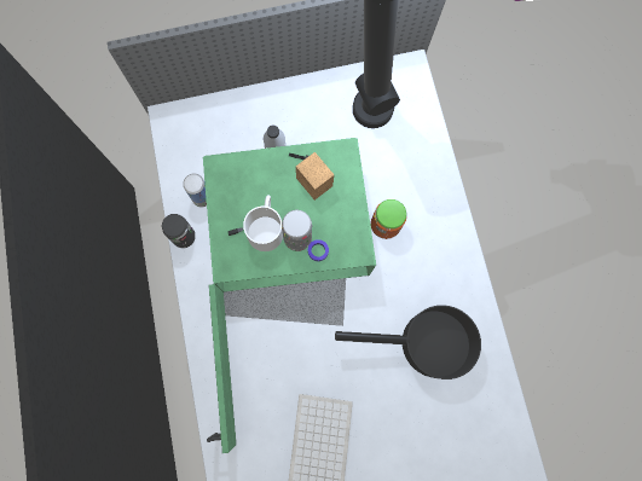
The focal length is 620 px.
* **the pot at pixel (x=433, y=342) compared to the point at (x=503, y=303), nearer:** The pot at pixel (x=433, y=342).
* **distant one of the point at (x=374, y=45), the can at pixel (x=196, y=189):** The can at pixel (x=196, y=189).
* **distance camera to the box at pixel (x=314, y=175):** 1.4 meters.
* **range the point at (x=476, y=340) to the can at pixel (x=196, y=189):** 0.8 meters.
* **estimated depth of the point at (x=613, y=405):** 2.2 meters.
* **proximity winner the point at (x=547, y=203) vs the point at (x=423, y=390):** The point at (x=423, y=390).
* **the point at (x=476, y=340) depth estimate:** 1.5 meters.
